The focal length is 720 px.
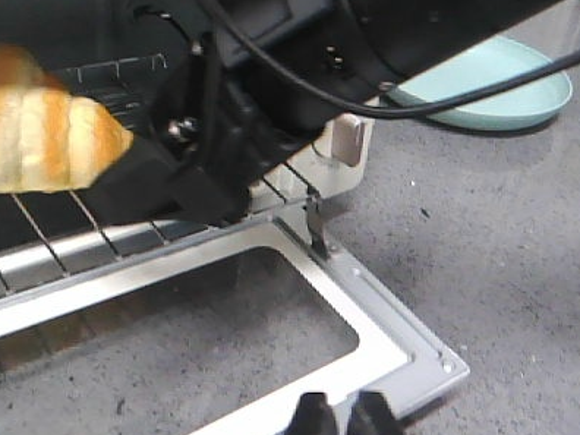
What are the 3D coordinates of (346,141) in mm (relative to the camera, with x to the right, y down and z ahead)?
(33, -44, 418)

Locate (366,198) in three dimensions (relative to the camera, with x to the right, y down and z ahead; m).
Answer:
(0.055, -0.014, 0.510)

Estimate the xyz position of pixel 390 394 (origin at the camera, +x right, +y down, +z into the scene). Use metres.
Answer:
(0.045, 0.080, 0.323)

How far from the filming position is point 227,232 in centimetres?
40.8

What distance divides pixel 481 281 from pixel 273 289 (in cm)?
13.2

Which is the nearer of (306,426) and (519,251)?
(306,426)

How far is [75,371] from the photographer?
0.36 meters

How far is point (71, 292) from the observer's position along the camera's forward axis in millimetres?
369

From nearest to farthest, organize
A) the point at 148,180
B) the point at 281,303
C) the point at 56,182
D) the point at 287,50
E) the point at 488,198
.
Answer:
the point at 287,50 → the point at 148,180 → the point at 56,182 → the point at 281,303 → the point at 488,198

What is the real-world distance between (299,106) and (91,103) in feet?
0.43

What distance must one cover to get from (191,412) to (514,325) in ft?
0.63

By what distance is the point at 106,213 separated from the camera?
0.32 m

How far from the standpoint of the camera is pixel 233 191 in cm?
28.0

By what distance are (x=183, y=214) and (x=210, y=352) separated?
0.353 feet

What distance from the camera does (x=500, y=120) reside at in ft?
1.94

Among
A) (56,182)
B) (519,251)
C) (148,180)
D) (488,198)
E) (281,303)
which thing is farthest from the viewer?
(488,198)

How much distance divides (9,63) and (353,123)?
6.97 inches

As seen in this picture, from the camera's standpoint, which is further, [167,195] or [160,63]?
[160,63]

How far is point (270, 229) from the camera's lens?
1.354ft

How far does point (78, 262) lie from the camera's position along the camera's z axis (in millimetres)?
368

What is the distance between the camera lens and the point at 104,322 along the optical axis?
1.286 ft

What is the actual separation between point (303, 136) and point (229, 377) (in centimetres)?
14.7

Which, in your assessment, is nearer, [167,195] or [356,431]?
[356,431]
